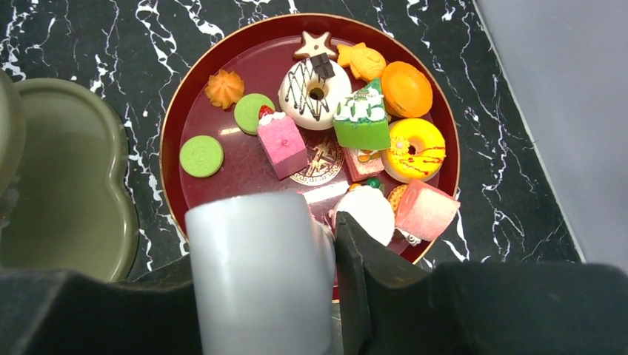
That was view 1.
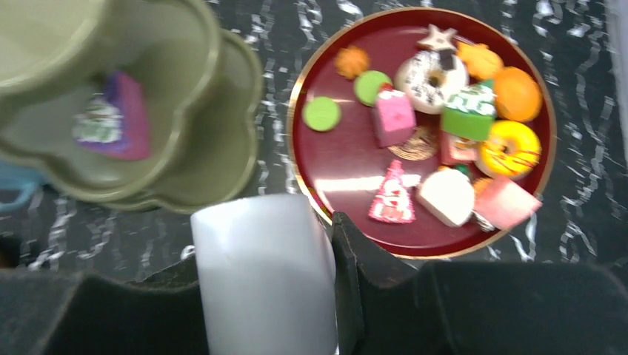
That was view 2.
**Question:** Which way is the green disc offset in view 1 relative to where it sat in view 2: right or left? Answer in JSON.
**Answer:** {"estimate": "left"}

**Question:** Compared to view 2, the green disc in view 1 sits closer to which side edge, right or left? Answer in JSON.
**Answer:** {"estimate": "left"}

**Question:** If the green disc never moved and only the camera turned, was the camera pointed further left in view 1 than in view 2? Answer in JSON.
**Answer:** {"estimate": "no"}

